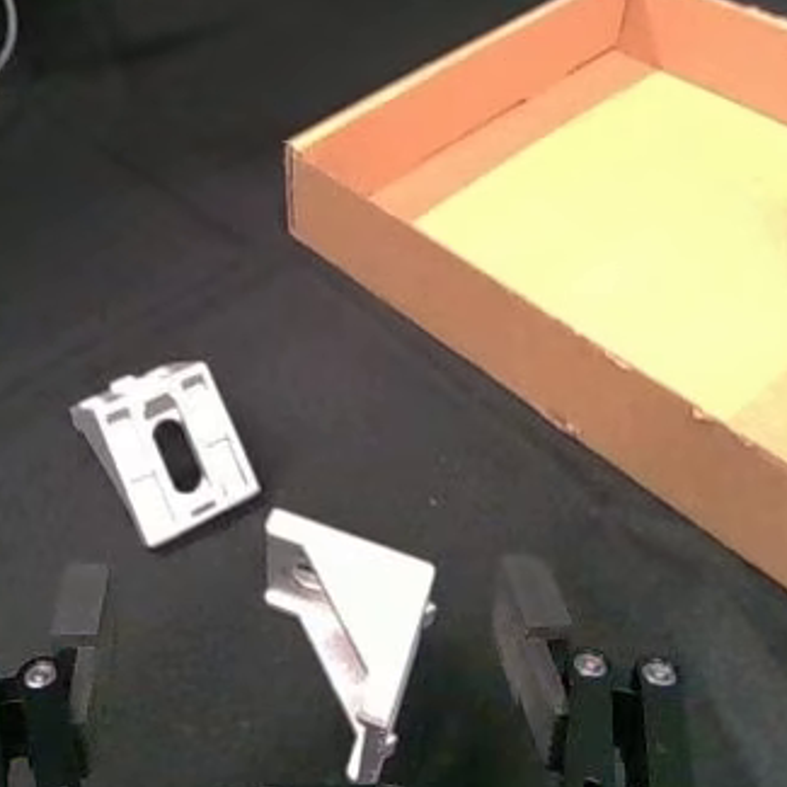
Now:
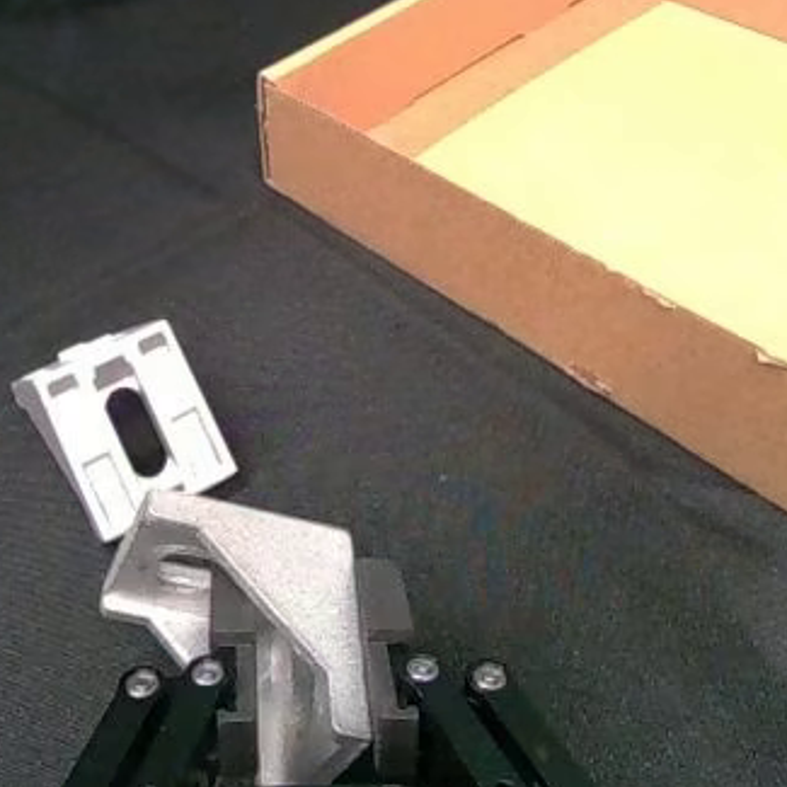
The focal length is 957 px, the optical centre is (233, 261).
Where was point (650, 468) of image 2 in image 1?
[607, 500]
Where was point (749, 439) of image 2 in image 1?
[688, 480]
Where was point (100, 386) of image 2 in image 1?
[148, 416]
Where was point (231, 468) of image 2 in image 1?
[255, 488]
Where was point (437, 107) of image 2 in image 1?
[443, 167]
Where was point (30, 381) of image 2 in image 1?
[88, 409]
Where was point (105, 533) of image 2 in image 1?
[150, 539]
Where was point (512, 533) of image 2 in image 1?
[487, 551]
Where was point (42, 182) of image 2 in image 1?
[93, 226]
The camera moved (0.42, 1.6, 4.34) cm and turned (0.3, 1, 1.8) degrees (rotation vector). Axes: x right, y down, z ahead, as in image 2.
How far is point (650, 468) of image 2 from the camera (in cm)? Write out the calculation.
Match in image 1: (607, 500)
Lens distortion: small
With the camera's turn undone = (607, 500) rotated by (-0.3, -1, -1.8) degrees = (596, 492)
Shift in x = 596 - 650 = -54 px
Pixels from centre = 596 - 233 = 363 px
Depth = (focal length · move right - pixels from centre · move ahead) / shift = (957 · 0.42 - 363 · 4.34) / (-54) = (401.94 - 1575.42) / (-54) = -1173.48 / (-54) = 21.7 cm
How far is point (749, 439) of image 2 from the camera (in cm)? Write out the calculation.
Match in image 1: (688, 480)
Lens distortion: small
With the camera's turn undone = (688, 480) rotated by (-0.3, -1, -1.8) degrees = (675, 469)
Shift in x = 675 - 749 = -74 px
Pixels from centre = 675 - 233 = 442 px
Depth = (focal length · move right - pixels from centre · move ahead) / shift = (957 · 0.42 - 442 · 4.34) / (-74) = (401.94 - 1918.28) / (-74) = -1516.34 / (-74) = 20.5 cm
